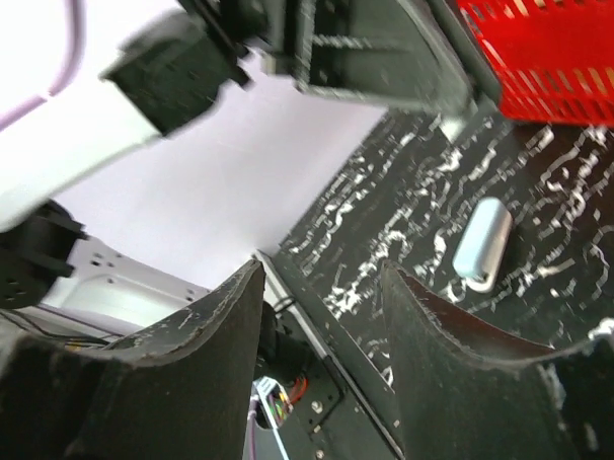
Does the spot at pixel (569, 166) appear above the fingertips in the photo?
yes
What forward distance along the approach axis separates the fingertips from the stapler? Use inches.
approximately 7.1 inches
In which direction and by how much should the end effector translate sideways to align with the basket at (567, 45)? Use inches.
8.8 inches right
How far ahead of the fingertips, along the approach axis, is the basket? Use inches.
approximately 10.9 inches
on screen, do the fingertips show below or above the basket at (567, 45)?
below
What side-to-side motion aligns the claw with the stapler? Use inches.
6.7 inches right
